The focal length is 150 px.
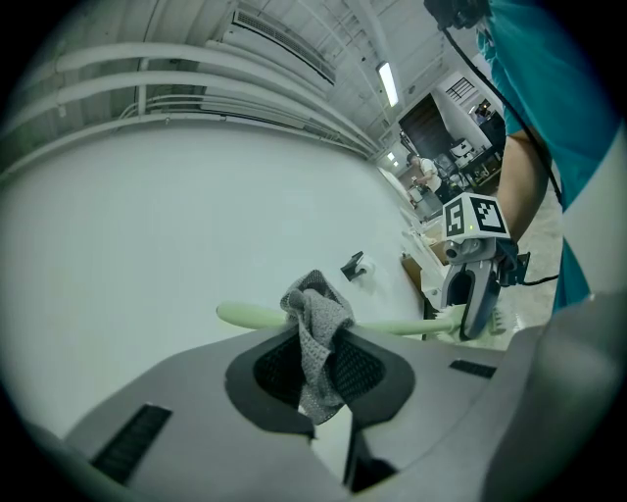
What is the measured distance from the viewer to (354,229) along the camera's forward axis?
1.199 meters

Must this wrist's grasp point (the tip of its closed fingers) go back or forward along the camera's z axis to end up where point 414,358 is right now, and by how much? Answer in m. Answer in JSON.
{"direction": "back", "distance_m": 0.057}

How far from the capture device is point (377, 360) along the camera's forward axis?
0.197 feet

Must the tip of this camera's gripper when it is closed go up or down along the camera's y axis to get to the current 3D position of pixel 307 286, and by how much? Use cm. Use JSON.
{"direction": "up", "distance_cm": 2.2}

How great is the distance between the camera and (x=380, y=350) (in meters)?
0.065

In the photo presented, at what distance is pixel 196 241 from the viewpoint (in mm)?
470

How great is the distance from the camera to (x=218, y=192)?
62.6 cm

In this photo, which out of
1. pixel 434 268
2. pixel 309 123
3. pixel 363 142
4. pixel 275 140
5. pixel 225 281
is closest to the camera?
pixel 225 281

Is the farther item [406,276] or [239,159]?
[406,276]

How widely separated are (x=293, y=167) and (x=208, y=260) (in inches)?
40.80

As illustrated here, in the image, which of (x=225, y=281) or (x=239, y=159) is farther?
(x=239, y=159)

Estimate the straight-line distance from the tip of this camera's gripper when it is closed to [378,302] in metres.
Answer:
0.966

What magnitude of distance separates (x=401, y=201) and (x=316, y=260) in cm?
413.8

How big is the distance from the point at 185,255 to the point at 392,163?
6.466m

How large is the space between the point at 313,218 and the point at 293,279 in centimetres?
46.6

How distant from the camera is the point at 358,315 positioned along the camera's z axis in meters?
0.753

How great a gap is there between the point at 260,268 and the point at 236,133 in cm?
116.4

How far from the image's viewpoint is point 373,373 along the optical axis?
0.199 feet

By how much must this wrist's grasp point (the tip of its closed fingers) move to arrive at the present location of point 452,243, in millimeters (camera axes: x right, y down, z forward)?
(208, -61, 72)

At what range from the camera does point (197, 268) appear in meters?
0.434

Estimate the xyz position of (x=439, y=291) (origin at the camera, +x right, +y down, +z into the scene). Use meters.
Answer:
(0.989, 0.340, 0.936)

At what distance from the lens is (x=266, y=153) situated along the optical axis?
104.7 centimetres

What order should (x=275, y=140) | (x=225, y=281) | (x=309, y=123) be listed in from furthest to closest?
(x=309, y=123), (x=275, y=140), (x=225, y=281)

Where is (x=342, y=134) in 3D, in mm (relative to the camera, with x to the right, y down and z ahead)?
(485, -1919, 2117)

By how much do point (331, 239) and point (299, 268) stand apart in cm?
35.0

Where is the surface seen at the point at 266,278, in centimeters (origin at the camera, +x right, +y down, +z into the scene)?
(-18.7, 12.2, 57.3)

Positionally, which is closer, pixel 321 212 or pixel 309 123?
pixel 321 212
